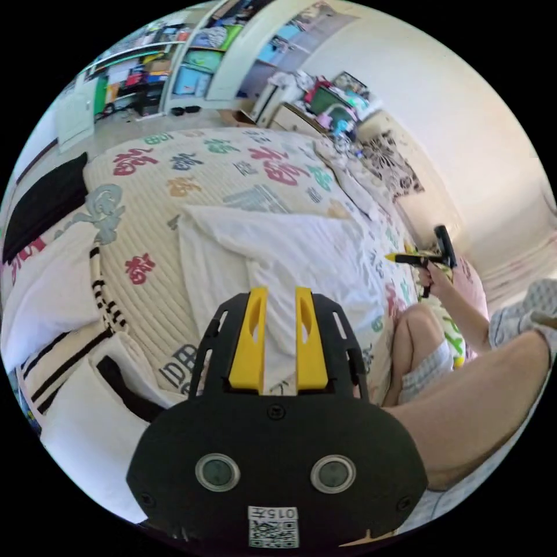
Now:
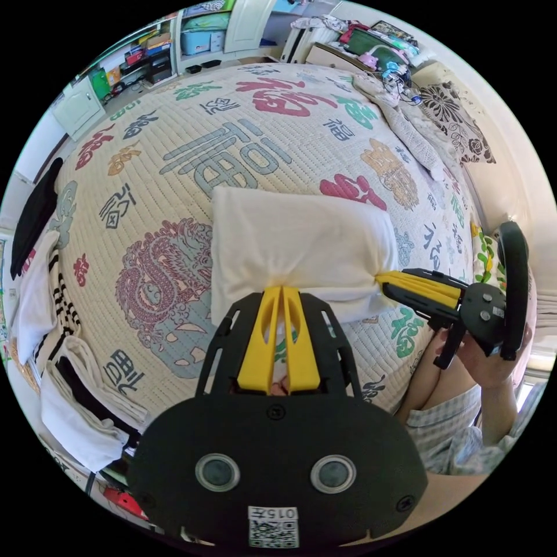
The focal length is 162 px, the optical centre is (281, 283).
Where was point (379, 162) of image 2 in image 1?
[338, 215]
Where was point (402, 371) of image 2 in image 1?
[381, 345]
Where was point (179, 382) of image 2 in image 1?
hidden
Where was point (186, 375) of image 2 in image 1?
hidden
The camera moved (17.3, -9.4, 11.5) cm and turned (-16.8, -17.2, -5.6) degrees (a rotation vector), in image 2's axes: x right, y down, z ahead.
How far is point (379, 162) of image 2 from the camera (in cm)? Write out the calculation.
Match in image 1: (338, 215)
Lens distortion: too large to triangulate
Estimated depth ≈ 28.7 cm
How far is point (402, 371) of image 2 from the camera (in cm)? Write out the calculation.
Match in image 1: (381, 345)
Lens distortion: too large to triangulate
Estimated depth ≈ 29.1 cm
